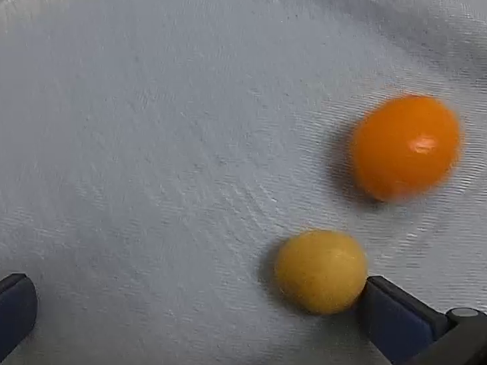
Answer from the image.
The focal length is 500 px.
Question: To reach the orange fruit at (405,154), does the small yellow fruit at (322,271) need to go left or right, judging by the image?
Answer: right

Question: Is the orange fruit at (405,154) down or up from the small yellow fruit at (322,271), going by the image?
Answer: up

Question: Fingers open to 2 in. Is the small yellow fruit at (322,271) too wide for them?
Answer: no

